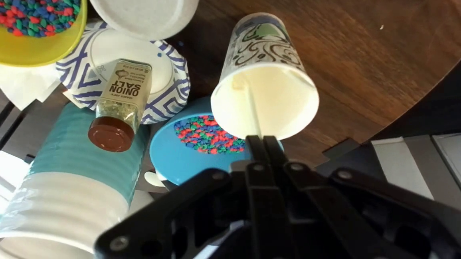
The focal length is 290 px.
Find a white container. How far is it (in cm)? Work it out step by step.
Pixel: (145, 2)
Opposite edges: (93, 5), (196, 5)
Size in the image = 196 − 93 = 103 px
Actual size ≈ 7.3 cm
Depth = focal length × actual size ÷ size in the image = 290 × 7.3 ÷ 103 = 20.6 cm
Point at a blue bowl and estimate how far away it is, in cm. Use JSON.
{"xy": [178, 161], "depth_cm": 44.1}
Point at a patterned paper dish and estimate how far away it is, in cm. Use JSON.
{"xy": [84, 68], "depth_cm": 36.0}
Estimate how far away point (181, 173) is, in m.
0.44
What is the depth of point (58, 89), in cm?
41.8
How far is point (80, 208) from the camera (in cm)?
31.3
